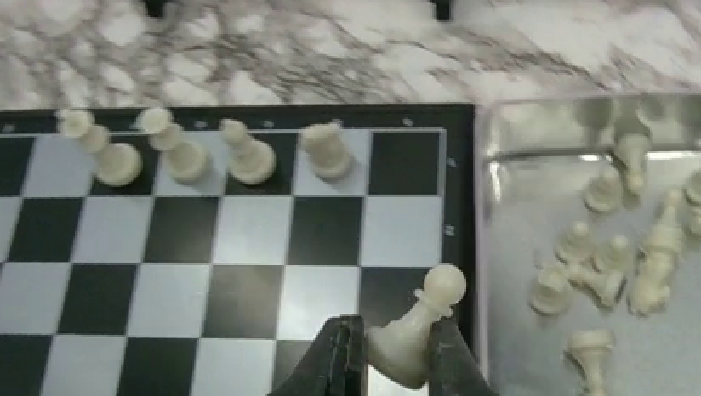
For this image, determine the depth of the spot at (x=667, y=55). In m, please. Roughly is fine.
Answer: That's 0.34 m.
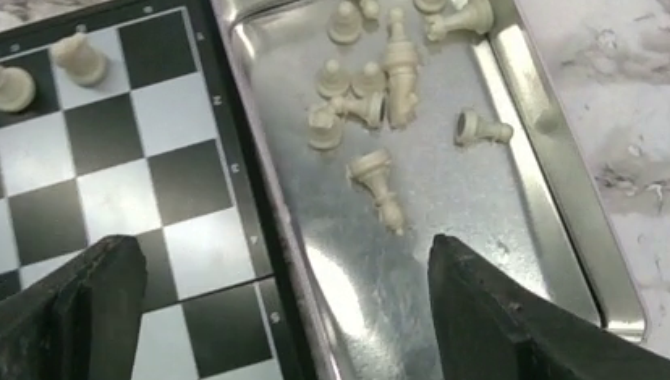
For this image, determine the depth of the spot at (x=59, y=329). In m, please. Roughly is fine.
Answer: That's 0.10 m.
